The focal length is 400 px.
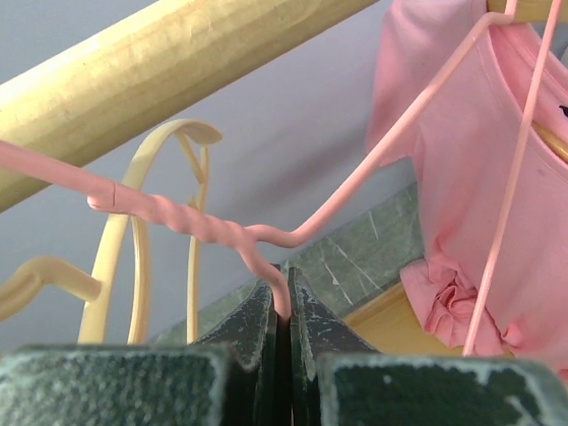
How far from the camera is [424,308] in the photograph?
557 millimetres

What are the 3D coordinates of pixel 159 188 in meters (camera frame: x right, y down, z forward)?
(-0.164, -0.032, 0.527)

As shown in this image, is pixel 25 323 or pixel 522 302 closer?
pixel 522 302

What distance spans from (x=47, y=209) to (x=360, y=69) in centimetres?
43.4

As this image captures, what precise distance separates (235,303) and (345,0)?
0.642m

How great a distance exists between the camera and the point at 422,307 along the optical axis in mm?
559

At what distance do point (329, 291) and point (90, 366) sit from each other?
654mm

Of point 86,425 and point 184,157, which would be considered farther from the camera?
point 184,157

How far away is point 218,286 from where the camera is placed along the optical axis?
70.6cm

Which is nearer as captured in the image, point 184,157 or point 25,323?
point 184,157

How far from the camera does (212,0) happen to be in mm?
105

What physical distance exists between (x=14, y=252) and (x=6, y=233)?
32 millimetres

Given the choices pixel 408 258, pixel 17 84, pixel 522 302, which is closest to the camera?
pixel 17 84

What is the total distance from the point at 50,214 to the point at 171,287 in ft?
0.758

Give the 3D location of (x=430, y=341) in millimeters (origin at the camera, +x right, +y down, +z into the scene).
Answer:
(213, 186, 568)

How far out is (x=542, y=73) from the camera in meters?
0.245

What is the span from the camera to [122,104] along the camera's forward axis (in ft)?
0.349

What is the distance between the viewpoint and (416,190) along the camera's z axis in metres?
0.741

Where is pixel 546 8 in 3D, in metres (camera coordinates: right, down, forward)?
(0.151, -0.117, 0.228)

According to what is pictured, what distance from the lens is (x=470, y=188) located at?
403mm

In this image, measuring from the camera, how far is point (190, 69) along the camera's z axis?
10.9 cm

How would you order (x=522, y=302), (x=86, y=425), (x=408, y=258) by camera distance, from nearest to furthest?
(x=86, y=425)
(x=522, y=302)
(x=408, y=258)
